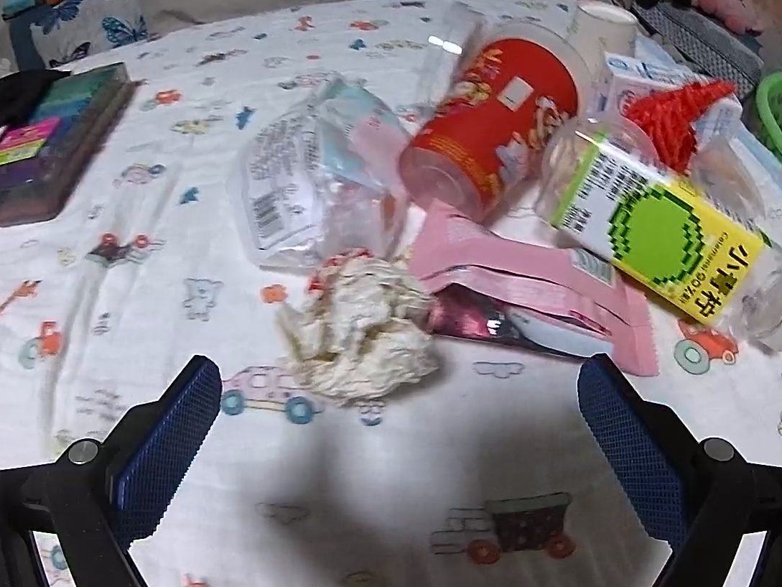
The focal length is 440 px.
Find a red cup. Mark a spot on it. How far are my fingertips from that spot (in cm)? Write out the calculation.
Where the fingertips would meet: at (394, 348), depth ≈ 13.1 cm
Red cup: at (514, 94), depth ≈ 22.5 cm
Forward = object depth − fingertip depth = 22.5 − 13.1 = 9.4 cm
Right of the fingertips ≈ 6.5 cm
Down from the fingertips ≈ -11.0 cm
Total distance = √(forward² + right² + down²) = √(9.4² + 6.5² + (-11.0)²) = 15.9 cm
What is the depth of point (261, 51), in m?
0.45
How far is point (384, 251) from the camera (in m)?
0.22
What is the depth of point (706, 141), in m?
0.23
